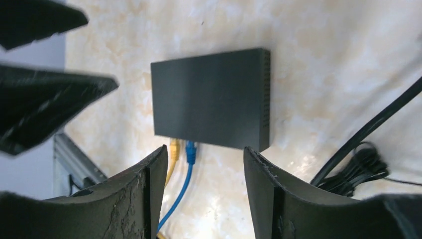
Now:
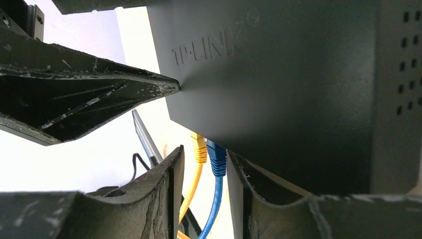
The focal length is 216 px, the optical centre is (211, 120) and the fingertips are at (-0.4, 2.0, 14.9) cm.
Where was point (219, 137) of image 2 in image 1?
[201, 138]
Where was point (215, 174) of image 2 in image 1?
[189, 163]
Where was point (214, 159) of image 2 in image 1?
[191, 154]
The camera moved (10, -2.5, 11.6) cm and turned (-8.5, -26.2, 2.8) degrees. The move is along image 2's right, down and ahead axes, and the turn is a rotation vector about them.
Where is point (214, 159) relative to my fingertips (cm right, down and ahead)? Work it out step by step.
Same point in image 1: (191, 154)
Lens distortion: small
Corrected for the turn = (191, 154) rotated by (8.5, 26.2, -2.8) degrees = (294, 121)
Shift in x = 294 - 214 = 80 px
Pixels from centre = 294 - 211 = 83 px
Depth = (focal length * move right - pixels from centre * move ahead) / shift = (216 * 10 - 83 * 11.6) / 80 = (2160 - 962.8) / 80 = 1197.2 / 80 = 15.0 cm
Right of the camera = (x - centre x) * depth / focal length = (214 - 211) * 15.0 / 216 = 0.2 cm
Down from the camera = (y - centre y) * depth / focal length = (159 - 120) * 15.0 / 216 = 2.7 cm
From the fingertips = (right, down, depth) - fingertips = (0.2, 2.7, 15.0) - (-0.4, 2.0, 14.9) = (0.6, 0.7, 0.1) cm
Would the fingertips close on that exact spot? yes
